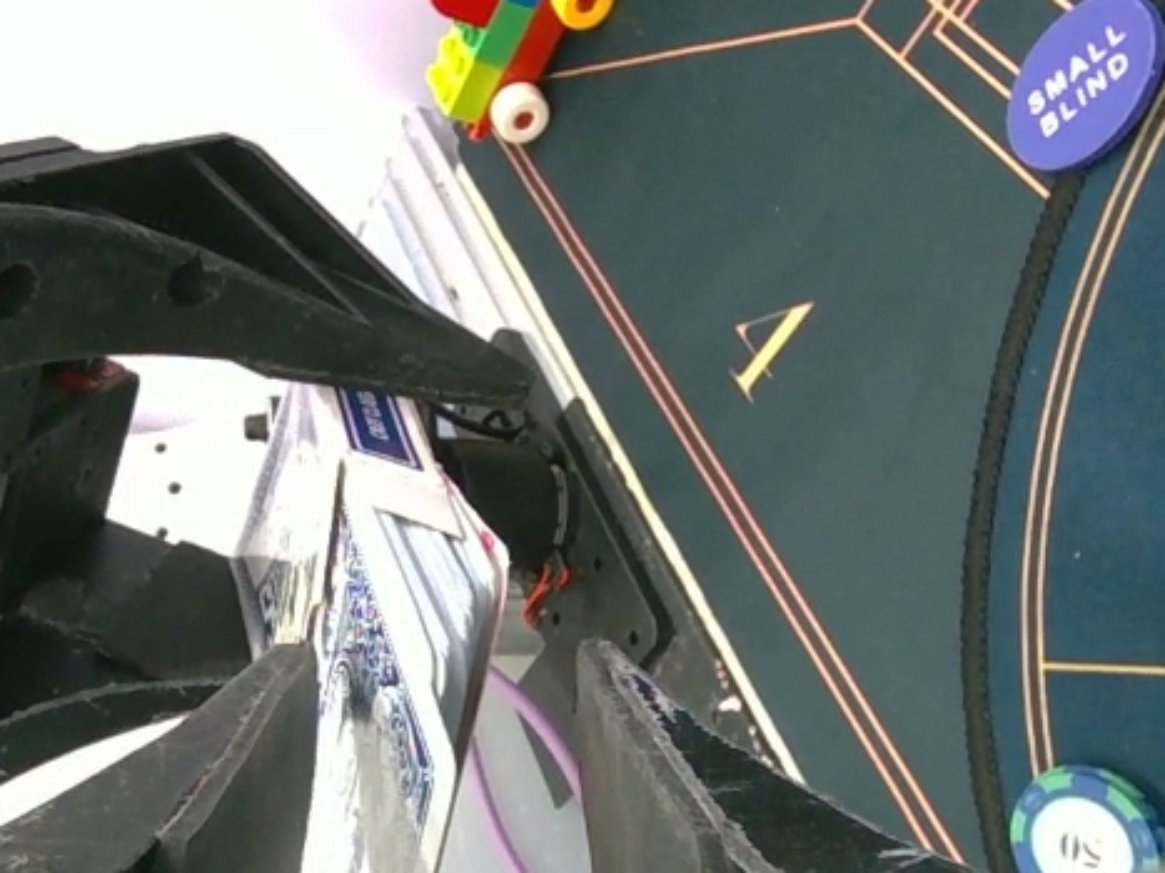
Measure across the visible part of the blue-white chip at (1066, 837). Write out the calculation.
True size: about 3.9 cm
Endpoints: (1018, 861), (1143, 799)
Apparent size = sqrt((1143 - 1018)^2 + (861 - 799)^2) = 140 px
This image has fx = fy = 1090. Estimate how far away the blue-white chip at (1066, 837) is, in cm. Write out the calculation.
Distance from the camera = focal length * true size / apparent size = 1090 * 3.9 / 140 = 30.4 cm
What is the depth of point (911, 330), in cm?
35.4
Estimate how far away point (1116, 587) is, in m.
0.292
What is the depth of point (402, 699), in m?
0.145
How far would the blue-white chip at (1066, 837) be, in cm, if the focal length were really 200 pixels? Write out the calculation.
Distance from the camera = focal length * true size / apparent size = 200 * 3.9 / 140 = 5.6 cm
